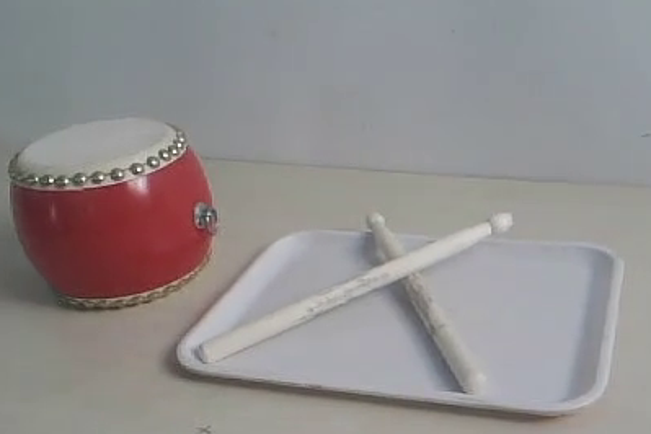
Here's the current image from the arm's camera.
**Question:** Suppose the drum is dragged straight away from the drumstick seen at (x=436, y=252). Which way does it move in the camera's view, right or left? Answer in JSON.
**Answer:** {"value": "left"}

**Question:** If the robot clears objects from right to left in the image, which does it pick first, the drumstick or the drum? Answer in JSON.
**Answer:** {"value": "the drumstick"}

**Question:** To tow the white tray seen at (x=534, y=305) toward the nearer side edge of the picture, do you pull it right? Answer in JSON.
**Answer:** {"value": "yes"}

